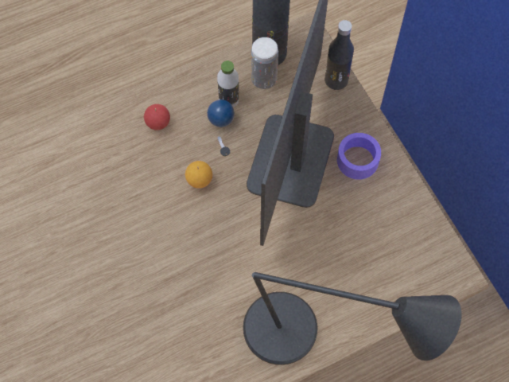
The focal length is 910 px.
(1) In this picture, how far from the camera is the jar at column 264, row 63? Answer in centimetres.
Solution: 214
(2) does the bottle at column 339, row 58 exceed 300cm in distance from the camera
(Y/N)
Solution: N
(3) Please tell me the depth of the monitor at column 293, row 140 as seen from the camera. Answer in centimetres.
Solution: 202
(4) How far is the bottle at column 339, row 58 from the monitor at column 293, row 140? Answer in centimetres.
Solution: 25
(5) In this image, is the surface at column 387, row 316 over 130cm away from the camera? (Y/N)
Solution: Y
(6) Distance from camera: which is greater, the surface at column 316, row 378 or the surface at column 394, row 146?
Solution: surface at column 316, row 378
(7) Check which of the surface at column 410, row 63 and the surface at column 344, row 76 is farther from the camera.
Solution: surface at column 410, row 63
